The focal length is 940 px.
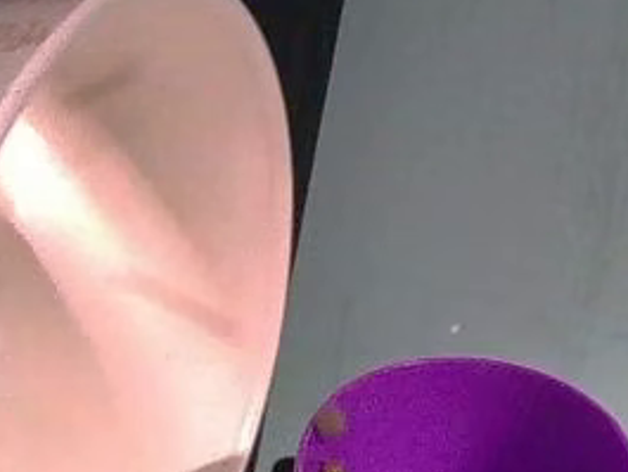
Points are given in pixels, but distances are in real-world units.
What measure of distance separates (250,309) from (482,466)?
9.3cm

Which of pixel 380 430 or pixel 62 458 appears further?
pixel 62 458

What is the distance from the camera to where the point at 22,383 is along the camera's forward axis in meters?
0.238

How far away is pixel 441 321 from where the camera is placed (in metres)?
0.758

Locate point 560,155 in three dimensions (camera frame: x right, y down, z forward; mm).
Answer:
(201, -66, 747)

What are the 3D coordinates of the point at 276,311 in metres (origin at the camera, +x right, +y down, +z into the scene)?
(-0.009, 0.019, 0.245)

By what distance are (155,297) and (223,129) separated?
0.051m

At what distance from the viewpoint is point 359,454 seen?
0.164 m

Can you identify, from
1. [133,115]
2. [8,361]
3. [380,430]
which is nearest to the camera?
[380,430]

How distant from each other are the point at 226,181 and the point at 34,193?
1.90 inches

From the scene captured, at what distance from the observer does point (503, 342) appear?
742 millimetres

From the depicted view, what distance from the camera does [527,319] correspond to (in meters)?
0.739

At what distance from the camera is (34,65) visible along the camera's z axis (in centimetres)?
13.3

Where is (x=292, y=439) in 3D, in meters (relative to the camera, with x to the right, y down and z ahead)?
(-0.016, 0.164, 0.778)

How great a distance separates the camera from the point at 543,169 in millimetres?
750

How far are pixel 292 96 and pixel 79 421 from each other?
238 millimetres

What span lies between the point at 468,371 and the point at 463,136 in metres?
0.628

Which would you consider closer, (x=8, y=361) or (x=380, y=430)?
(x=380, y=430)

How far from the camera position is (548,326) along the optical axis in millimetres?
733

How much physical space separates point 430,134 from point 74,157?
0.577m

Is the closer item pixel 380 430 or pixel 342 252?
pixel 380 430

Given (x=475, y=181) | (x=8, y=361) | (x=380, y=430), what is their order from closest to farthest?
(x=380, y=430)
(x=8, y=361)
(x=475, y=181)

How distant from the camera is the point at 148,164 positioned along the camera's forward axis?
0.753 ft
